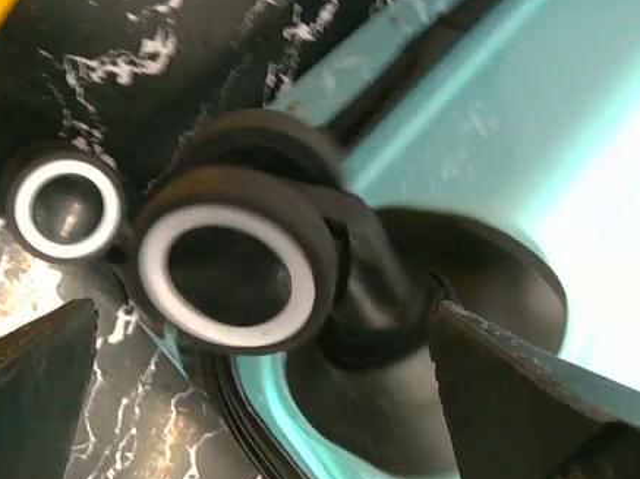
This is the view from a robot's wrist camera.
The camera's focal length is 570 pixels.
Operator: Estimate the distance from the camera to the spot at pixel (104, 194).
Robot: Its depth is about 26.0 centimeters.
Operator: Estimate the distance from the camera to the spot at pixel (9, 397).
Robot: Its depth is about 9.4 centimeters.
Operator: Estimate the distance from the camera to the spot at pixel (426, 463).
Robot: Its depth is about 16.9 centimeters.
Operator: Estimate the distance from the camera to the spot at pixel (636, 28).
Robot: Its depth is about 23.6 centimeters.
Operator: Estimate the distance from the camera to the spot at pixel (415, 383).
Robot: Its depth is about 16.2 centimeters.
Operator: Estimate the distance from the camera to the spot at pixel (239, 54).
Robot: Its depth is about 34.9 centimeters.
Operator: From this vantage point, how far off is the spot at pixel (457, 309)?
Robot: Its depth is about 13.4 centimeters.
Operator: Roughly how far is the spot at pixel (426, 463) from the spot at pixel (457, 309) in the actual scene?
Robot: Somewhere around 6.1 centimeters.
